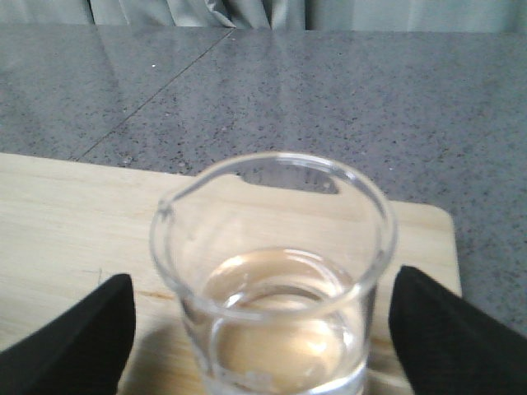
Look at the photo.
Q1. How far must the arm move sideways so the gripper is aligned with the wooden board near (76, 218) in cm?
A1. 8.5 cm left.

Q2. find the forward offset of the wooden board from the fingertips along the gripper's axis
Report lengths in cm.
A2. 6.8 cm.

